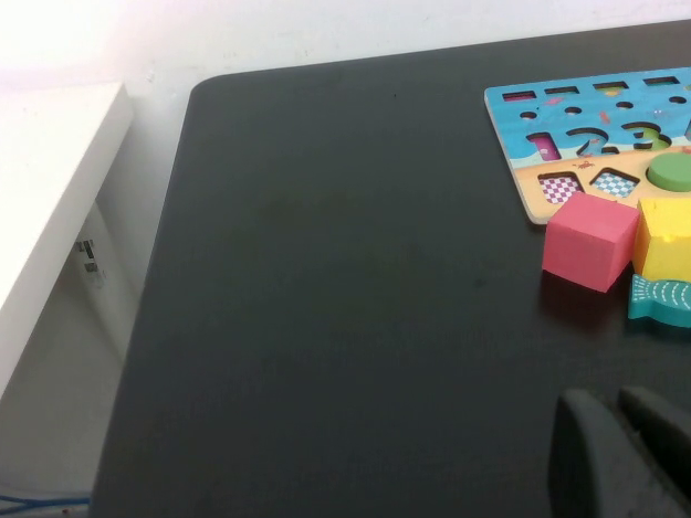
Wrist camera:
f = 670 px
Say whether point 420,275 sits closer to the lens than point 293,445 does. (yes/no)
No.
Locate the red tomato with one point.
Not found.
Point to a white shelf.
38,185
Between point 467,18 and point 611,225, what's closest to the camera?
Point 611,225.
